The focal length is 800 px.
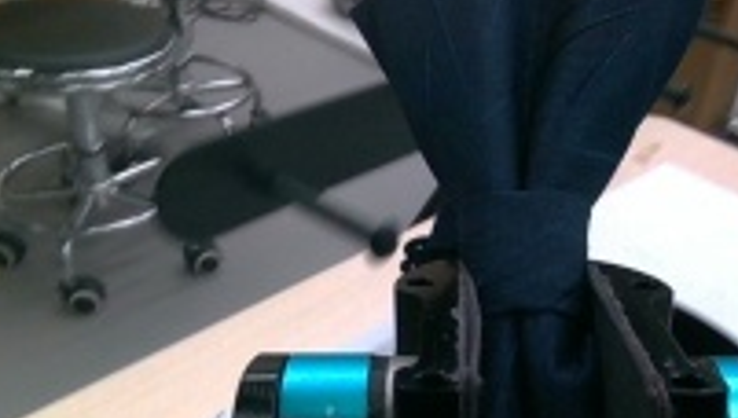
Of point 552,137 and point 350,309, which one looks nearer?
point 552,137

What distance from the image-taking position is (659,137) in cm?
65.8

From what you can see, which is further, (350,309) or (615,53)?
(350,309)

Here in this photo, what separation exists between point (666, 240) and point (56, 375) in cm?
100.7

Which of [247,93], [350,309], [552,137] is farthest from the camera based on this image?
[247,93]

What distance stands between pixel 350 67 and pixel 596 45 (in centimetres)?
222.0

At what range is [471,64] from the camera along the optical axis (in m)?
0.091

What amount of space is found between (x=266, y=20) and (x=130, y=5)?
116.1 cm

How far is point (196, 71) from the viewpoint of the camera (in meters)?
1.915

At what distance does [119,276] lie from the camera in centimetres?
143.9

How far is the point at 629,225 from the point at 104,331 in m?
1.015

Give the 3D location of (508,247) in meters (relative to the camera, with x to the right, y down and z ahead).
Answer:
(0.016, 0.004, 0.087)

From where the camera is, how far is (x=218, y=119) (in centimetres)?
181.3

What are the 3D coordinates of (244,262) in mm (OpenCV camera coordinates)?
(-225, 101, 1497)

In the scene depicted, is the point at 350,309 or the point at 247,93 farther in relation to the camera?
the point at 247,93

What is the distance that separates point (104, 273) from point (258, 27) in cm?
122.2

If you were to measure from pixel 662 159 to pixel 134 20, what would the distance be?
97.7cm

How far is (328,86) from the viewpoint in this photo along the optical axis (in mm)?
2175

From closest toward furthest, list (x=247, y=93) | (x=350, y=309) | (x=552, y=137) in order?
1. (x=552, y=137)
2. (x=350, y=309)
3. (x=247, y=93)

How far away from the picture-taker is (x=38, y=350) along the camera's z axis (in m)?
1.272

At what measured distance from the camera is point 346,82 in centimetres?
220.0

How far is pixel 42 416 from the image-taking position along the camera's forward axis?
1.245 ft

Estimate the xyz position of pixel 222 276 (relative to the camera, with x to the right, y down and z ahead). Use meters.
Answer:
(-0.259, 0.125, 1.457)
